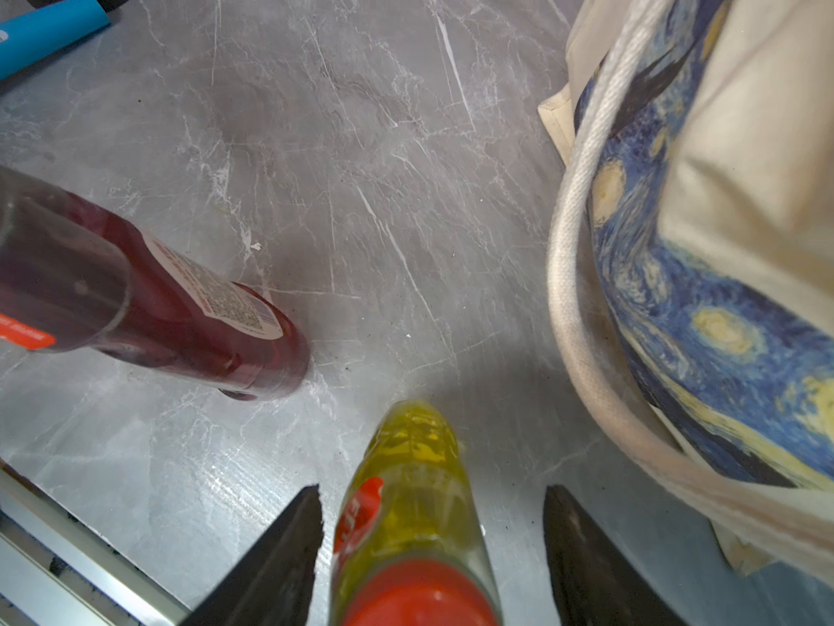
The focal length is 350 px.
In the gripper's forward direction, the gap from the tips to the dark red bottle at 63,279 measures 2.7 cm.
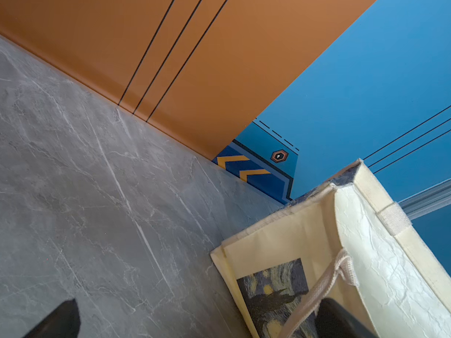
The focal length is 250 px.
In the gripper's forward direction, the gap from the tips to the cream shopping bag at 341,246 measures 14.6 cm.
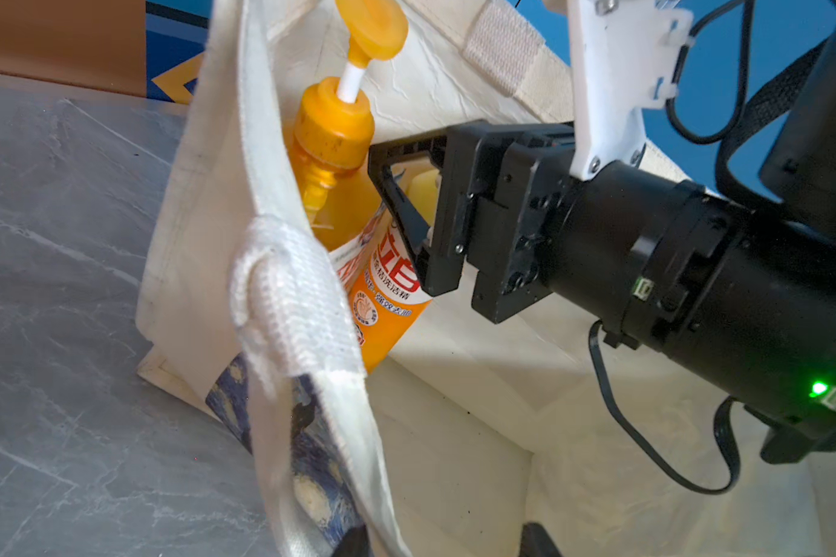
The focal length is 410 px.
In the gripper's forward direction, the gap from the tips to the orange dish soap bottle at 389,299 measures 16.5 cm.
